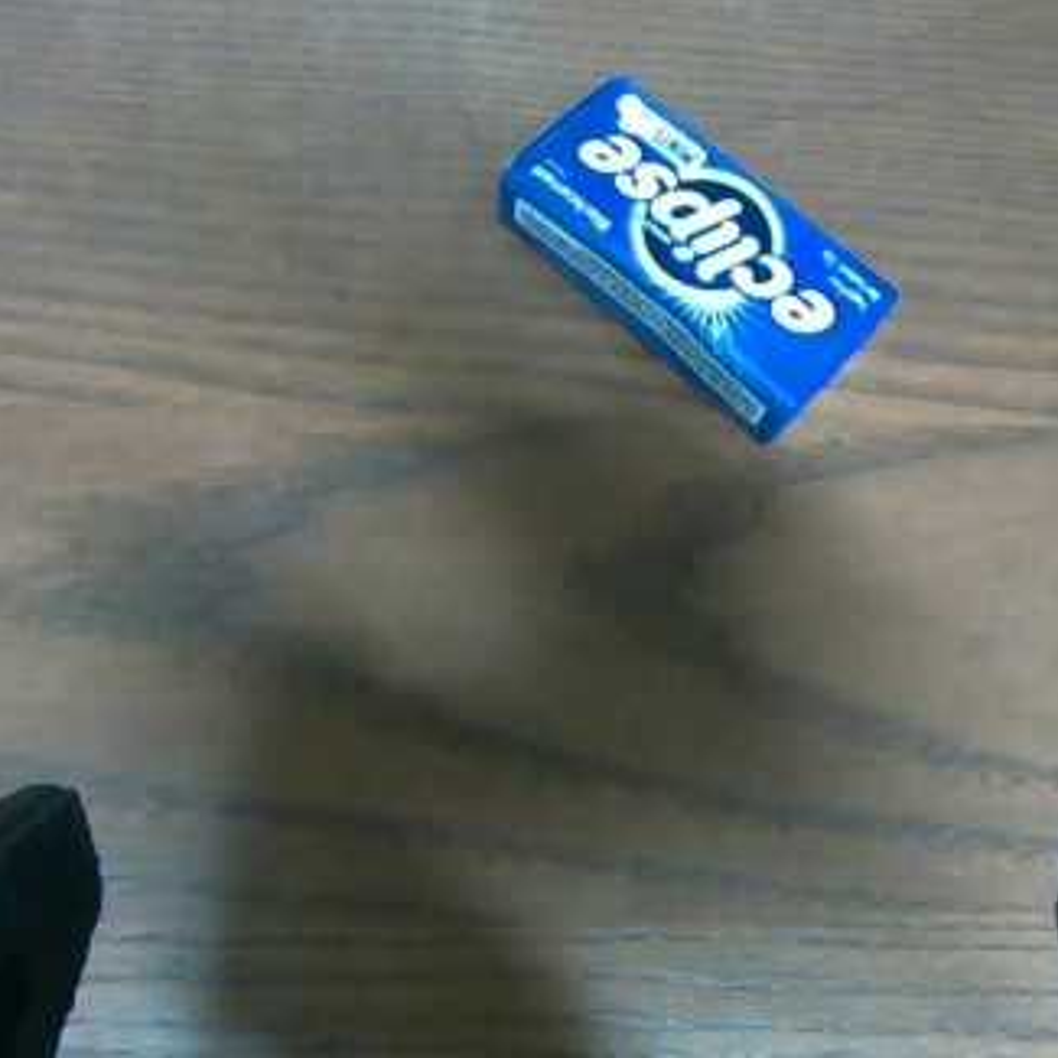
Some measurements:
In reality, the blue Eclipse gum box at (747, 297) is 4 centimeters wide.
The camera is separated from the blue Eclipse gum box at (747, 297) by 21 centimeters.
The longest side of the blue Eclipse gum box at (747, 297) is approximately 8 centimeters.
